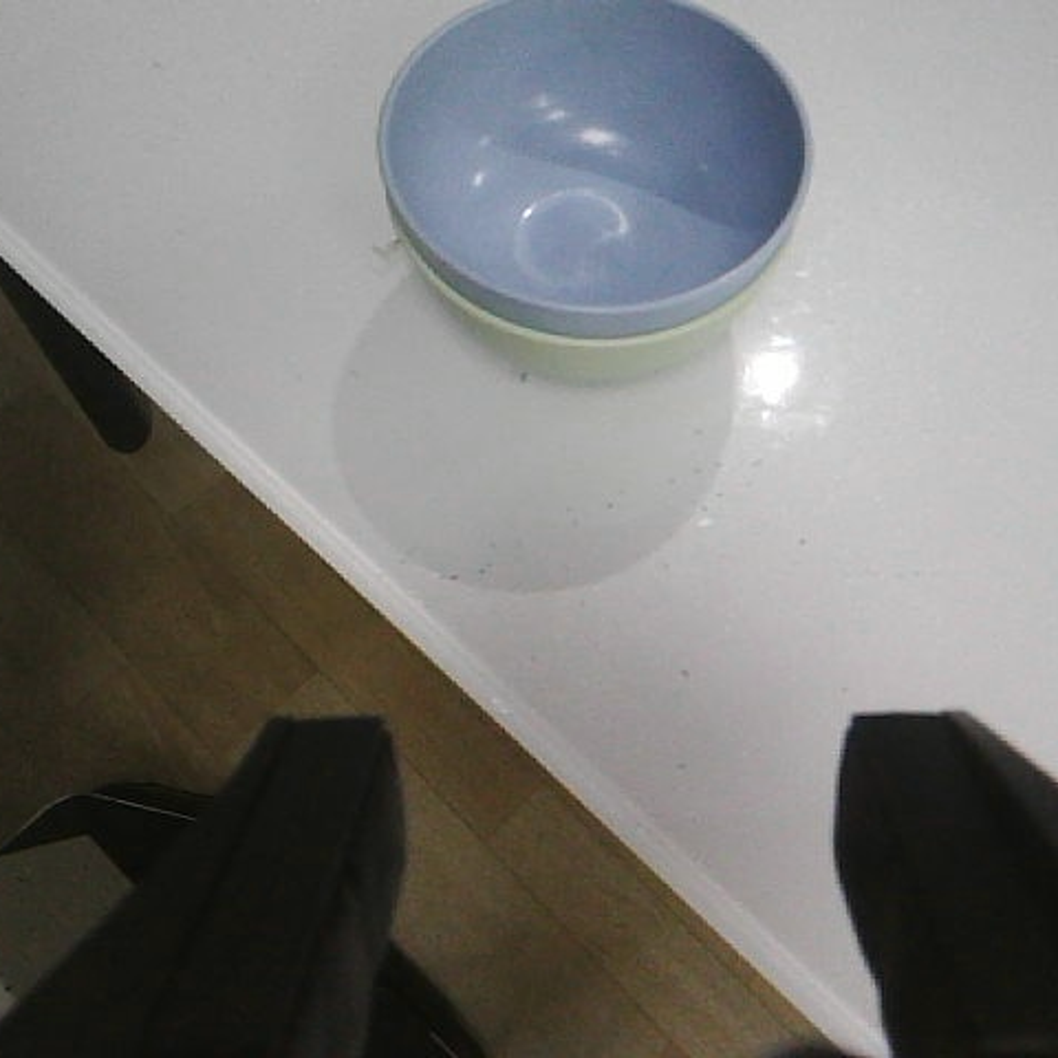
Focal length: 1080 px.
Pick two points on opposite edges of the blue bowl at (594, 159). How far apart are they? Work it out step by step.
Physical size ≈ 13.2 cm
Edges: (382, 169), (807, 169)
Size in the image = 807 − 382 = 425 px
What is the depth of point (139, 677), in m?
1.109
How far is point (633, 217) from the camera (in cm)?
39.7
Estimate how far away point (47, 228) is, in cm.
40.5
